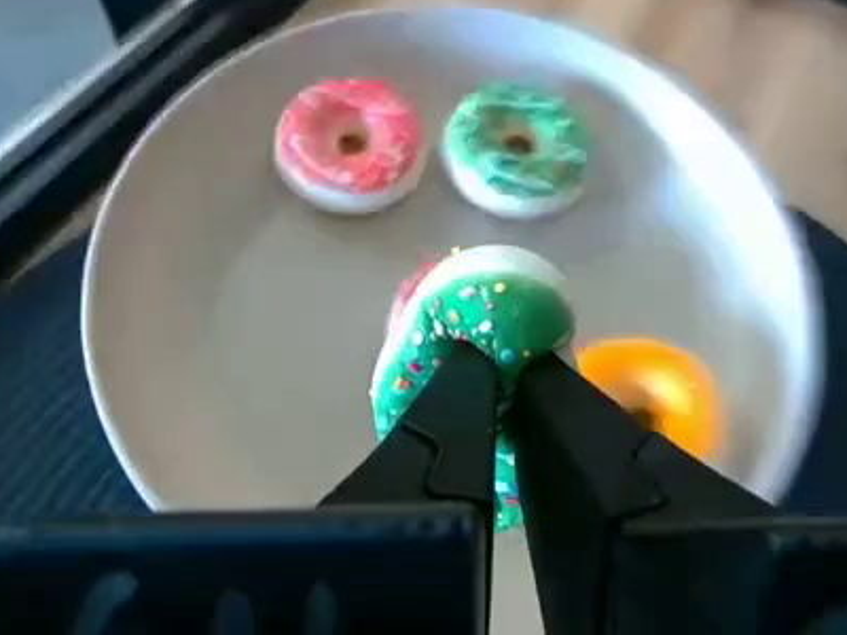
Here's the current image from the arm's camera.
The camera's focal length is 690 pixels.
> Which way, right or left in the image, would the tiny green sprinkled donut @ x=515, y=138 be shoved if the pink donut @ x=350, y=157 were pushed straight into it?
Right.
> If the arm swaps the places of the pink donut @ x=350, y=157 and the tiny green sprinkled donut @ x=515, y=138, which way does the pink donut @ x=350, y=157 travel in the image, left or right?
Right.
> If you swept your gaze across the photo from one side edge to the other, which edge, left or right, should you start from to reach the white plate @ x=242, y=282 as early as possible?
Left.
